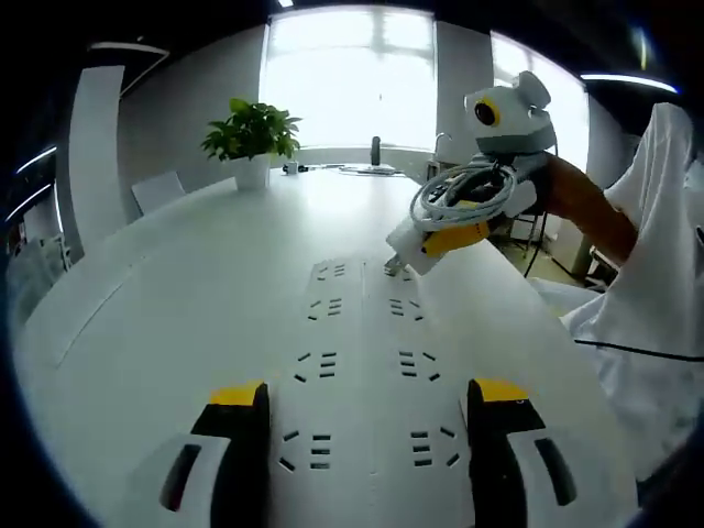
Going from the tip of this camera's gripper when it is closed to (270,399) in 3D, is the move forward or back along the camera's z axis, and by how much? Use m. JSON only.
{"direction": "back", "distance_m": 0.027}

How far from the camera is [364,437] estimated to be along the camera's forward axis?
79 millimetres

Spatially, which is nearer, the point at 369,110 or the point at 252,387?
the point at 252,387

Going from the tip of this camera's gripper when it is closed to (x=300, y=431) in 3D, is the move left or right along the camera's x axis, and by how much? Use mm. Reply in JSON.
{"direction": "left", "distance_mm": 23}

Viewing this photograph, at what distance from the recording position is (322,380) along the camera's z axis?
0.104 meters

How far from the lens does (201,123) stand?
5.183ft

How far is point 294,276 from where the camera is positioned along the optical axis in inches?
9.51

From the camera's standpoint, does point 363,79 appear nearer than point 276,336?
No

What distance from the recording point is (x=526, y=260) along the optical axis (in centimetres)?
198.2

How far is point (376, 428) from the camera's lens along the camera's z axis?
8.2 centimetres

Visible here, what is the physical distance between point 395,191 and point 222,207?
0.486 meters

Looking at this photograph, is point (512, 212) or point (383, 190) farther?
point (383, 190)

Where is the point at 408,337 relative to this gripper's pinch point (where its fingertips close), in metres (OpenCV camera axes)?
(0.030, -0.015, 0.009)

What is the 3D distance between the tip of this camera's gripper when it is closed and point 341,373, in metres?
0.018

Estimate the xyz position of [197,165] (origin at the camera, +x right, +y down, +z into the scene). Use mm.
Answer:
(-1762, -1194, 1817)

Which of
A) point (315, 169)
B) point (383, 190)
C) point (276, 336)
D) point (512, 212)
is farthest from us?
point (315, 169)

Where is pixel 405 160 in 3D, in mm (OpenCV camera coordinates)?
(428, -1146, 2052)

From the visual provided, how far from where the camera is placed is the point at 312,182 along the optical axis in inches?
30.84

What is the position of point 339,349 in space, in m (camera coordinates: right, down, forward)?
(-0.012, 0.039, 0.121)

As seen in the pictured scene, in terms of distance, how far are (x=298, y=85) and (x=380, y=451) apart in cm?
257.4

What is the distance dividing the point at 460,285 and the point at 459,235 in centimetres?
10.1

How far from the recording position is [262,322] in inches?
7.07

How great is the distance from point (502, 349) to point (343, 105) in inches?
94.07

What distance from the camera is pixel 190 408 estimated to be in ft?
0.339

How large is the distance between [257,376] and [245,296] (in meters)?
0.099

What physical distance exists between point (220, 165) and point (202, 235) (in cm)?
219.1

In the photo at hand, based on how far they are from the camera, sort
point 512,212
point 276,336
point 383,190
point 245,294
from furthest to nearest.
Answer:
point 383,190 → point 245,294 → point 276,336 → point 512,212
